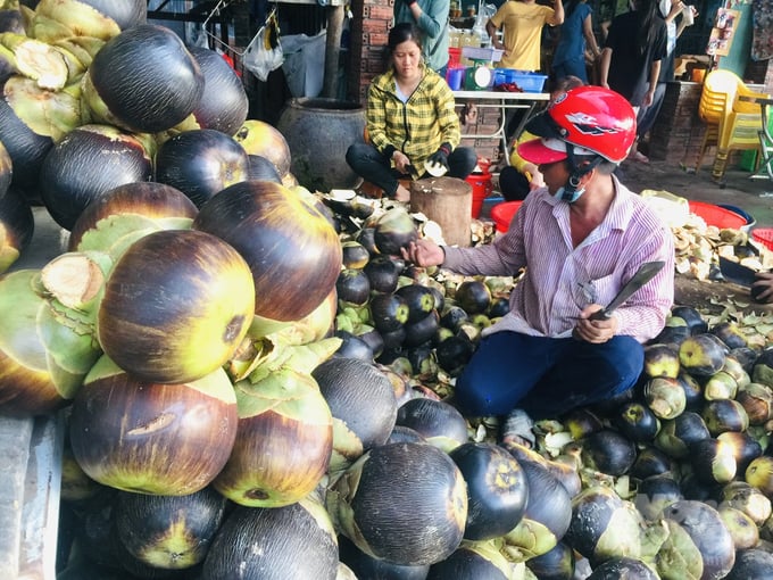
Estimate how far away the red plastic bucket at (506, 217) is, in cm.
504.9
